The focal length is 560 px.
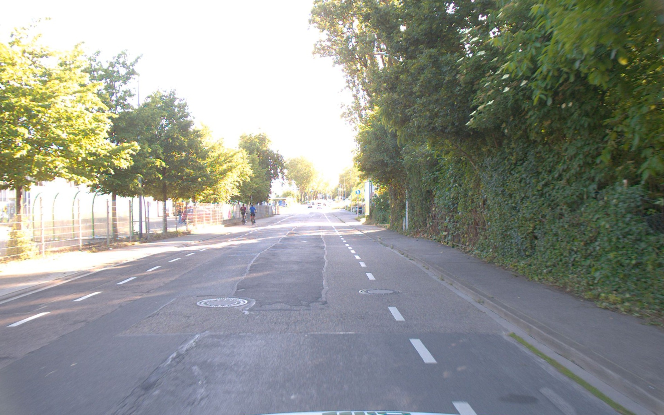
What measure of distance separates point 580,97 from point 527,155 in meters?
3.02

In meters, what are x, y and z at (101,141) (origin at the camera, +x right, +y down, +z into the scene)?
(-6.94, -1.76, 16.46)

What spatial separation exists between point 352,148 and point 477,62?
20447 mm

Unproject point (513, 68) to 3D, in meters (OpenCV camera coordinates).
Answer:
(2.84, -2.09, 9.01)

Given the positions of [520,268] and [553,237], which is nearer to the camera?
[553,237]

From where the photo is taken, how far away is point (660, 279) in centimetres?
725

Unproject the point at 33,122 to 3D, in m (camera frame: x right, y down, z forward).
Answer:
(-8.42, -2.15, 15.48)

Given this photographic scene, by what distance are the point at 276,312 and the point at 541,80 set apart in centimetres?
524

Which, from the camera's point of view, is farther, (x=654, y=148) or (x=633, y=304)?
(x=654, y=148)

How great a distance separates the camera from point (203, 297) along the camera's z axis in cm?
906

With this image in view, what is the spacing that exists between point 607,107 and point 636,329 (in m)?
4.25

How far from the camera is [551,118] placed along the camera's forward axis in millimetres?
9563

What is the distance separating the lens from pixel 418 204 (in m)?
24.2

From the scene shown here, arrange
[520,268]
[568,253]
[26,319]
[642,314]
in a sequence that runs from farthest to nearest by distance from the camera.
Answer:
[520,268], [568,253], [26,319], [642,314]

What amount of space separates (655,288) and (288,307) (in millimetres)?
4901

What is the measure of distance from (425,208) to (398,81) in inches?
413

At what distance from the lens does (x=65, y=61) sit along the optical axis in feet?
54.0

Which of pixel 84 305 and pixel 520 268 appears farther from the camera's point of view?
pixel 520 268

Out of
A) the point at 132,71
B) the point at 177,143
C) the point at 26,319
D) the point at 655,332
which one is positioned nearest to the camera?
the point at 655,332

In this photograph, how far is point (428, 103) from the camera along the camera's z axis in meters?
11.2

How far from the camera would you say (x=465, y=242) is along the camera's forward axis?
55.8 feet

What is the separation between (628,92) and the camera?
8290 millimetres

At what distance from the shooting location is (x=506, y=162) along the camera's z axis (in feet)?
40.5
